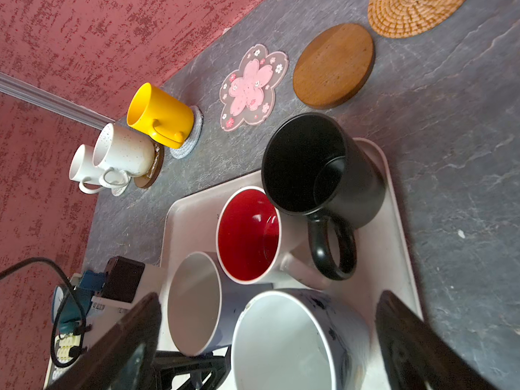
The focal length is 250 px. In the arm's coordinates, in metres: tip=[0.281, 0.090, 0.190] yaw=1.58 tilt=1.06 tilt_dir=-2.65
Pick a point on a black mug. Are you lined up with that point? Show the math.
Black mug: at (322, 181)
Going straight down, the gripper lands at: (395, 299)
Gap right in the picture ≈ -0.052 m
Gap up in the picture ≈ 0.110 m
Picture right, in the arm's axes = (cos(yaw), sin(yaw)) = (cos(1.58), sin(1.58)) = (-0.009, 1.000)
Picture up, in the arm's axes = (-sin(yaw), cos(yaw)) = (-1.000, -0.009)
Move = gap right * picture right + gap up * picture up = -0.052 * (-0.009, 1.000) + 0.110 * (-1.000, -0.009) = (-0.110, -0.053) m
Goal = tip + move = (0.281, 0.090) + (-0.110, -0.053) = (0.171, 0.037) m
Length of the move = sqrt((-0.110)^2 + (-0.053)^2) = 0.122 m
Lined up (within 0.02 m)? 0.122 >= 0.02, so no
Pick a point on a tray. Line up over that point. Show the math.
Tray: at (384, 271)
Going straight down, the gripper lands at: (395, 299)
Gap right in the picture ≈ -0.005 m
Gap up in the picture ≈ 0.021 m
Picture right, in the arm's axes = (cos(yaw), sin(yaw)) = (cos(1.58), sin(1.58)) = (-0.009, 1.000)
Picture up, in the arm's axes = (-sin(yaw), cos(yaw)) = (-1.000, -0.009)
Move = gap right * picture right + gap up * picture up = -0.005 * (-0.009, 1.000) + 0.021 * (-1.000, -0.009) = (-0.021, -0.005) m
Goal = tip + move = (0.281, 0.090) + (-0.021, -0.005) = (0.260, 0.085) m
Length of the move = sqrt((-0.021)^2 + (-0.005)^2) = 0.022 m
Already lined up (within 0.02 m)? 0.022 >= 0.02, so no
